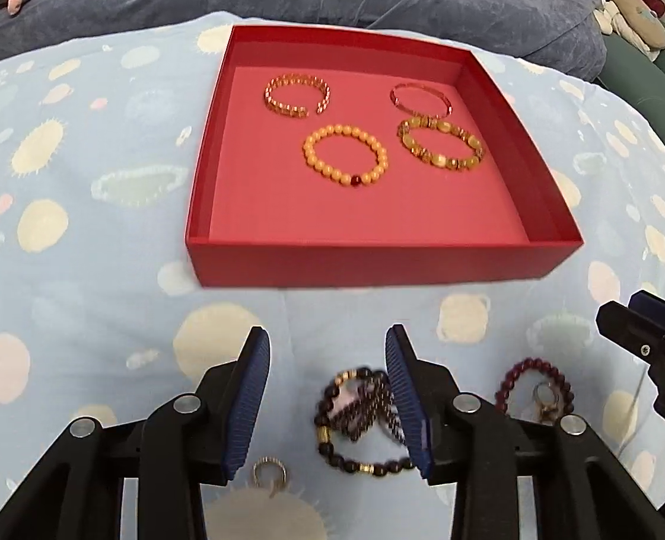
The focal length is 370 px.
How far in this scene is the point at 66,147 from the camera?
23.5 centimetres

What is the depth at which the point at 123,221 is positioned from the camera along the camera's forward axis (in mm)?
214

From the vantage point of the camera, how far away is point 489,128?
0.30 m

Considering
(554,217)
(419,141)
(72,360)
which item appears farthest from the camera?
(419,141)

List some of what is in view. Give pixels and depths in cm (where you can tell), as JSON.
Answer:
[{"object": "dark bead strand", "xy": [355, 400]}, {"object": "thin bangle", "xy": [420, 108]}, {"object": "small ring", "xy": [270, 474]}, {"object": "red box", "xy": [385, 264], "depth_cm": 19.3}, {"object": "orange bead bracelet", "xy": [309, 154]}, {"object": "gold cuff", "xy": [287, 108], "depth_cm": 27.7}]

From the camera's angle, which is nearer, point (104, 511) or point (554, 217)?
point (104, 511)

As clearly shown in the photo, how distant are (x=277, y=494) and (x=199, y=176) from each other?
0.17 m

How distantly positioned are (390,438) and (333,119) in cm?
24.5

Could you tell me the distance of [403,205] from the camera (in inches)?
10.03

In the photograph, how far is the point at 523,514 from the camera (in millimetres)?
162

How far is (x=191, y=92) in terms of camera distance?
285mm

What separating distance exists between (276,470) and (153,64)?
0.38 metres

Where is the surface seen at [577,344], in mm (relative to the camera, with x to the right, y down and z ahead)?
(180, 59, 222)

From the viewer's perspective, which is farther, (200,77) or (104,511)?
(200,77)

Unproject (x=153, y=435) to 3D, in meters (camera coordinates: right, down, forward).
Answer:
(-0.038, 0.037, 0.066)

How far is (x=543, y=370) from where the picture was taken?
20.8cm

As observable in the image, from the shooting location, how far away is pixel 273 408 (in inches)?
7.05

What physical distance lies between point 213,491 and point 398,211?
0.690ft
